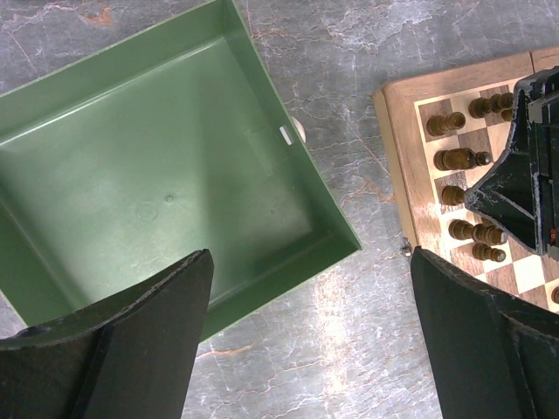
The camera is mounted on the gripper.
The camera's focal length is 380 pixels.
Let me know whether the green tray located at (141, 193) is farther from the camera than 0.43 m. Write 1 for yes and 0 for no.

0

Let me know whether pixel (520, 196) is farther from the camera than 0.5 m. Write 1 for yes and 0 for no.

0

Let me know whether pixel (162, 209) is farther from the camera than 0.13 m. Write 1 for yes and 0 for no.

1

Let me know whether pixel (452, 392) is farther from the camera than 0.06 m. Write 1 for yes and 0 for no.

1

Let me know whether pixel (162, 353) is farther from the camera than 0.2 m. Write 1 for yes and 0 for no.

0

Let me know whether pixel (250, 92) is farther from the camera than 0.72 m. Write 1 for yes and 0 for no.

0

